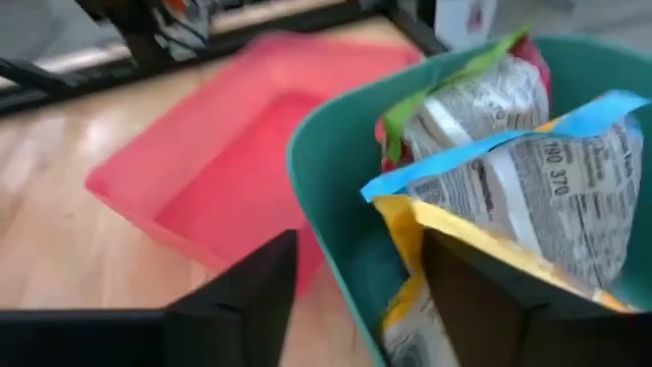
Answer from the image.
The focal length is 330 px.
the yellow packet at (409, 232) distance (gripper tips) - 1.6 cm.
